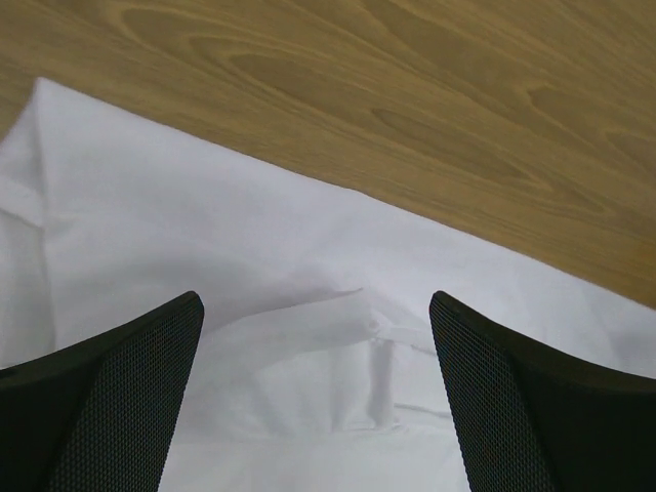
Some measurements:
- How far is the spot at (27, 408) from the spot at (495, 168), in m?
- approximately 0.32 m
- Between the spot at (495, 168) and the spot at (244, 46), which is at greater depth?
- the spot at (495, 168)
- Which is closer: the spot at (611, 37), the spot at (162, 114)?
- the spot at (162, 114)
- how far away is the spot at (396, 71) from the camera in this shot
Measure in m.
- approximately 0.28 m
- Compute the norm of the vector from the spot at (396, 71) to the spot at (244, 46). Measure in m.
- approximately 0.11 m
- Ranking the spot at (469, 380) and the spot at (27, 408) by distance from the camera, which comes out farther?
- the spot at (469, 380)
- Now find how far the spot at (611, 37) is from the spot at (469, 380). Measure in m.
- approximately 0.43 m
